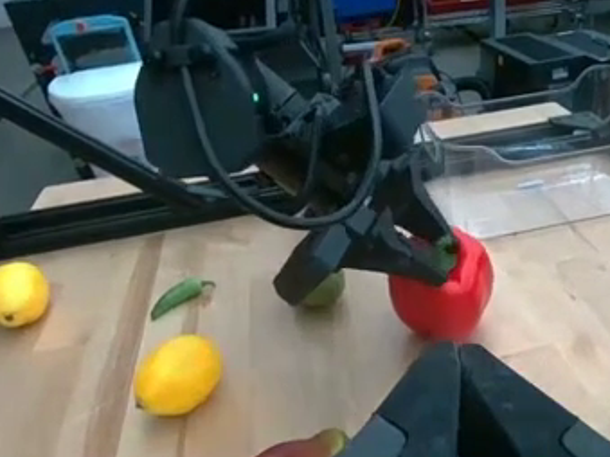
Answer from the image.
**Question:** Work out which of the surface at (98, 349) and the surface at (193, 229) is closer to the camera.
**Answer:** Should be the surface at (98, 349).

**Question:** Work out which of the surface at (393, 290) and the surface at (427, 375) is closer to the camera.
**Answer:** Should be the surface at (427, 375).

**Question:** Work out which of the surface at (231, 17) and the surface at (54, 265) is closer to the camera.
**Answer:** Should be the surface at (231, 17).

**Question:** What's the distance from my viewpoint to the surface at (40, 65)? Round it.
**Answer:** The camera is 108 inches from the surface at (40, 65).

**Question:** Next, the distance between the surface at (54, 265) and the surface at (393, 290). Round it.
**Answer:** Close to 16 inches.

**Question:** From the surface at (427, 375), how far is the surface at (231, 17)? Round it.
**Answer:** Roughly 12 inches in a straight line.

